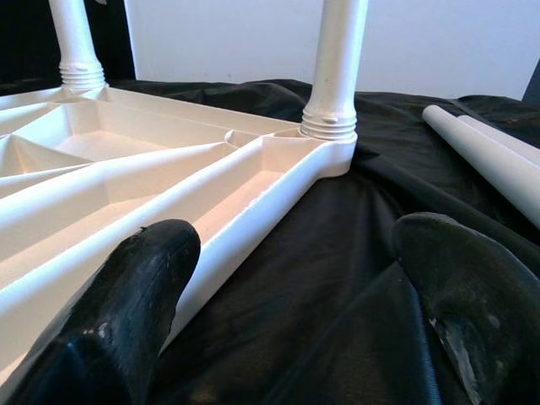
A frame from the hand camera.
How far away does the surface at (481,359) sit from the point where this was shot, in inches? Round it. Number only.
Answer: 3
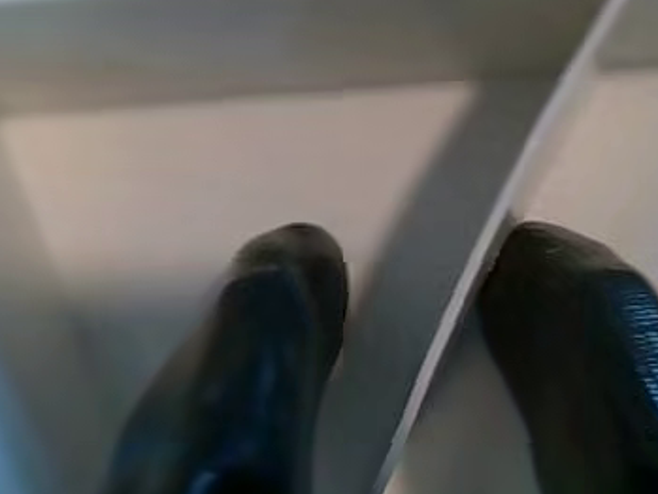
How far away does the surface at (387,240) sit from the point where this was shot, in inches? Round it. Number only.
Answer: 4
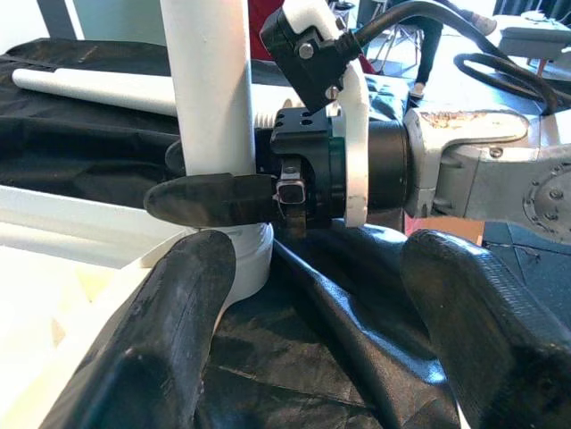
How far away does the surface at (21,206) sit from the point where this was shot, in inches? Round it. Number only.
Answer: 10
